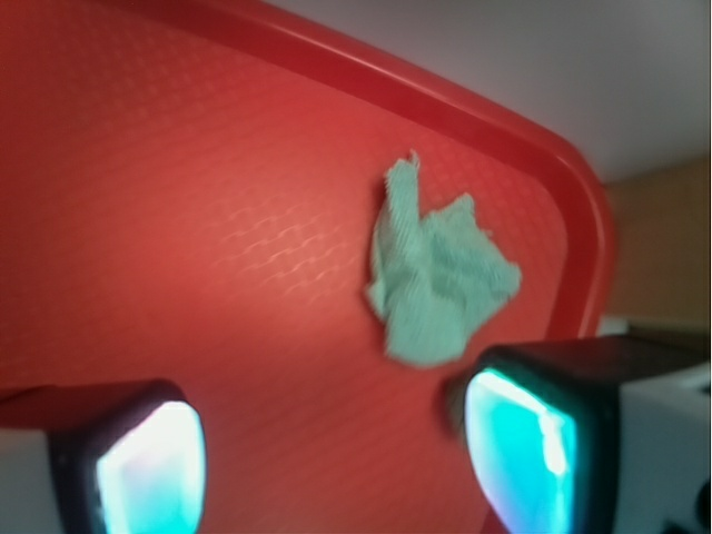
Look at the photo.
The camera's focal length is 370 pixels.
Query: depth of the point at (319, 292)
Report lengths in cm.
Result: 16.9 cm
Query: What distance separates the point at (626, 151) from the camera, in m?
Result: 0.163 m
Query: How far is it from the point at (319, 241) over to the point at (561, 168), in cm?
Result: 12.6 cm
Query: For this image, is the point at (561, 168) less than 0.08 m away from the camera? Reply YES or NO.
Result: NO
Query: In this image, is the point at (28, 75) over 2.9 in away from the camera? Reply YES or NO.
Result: YES
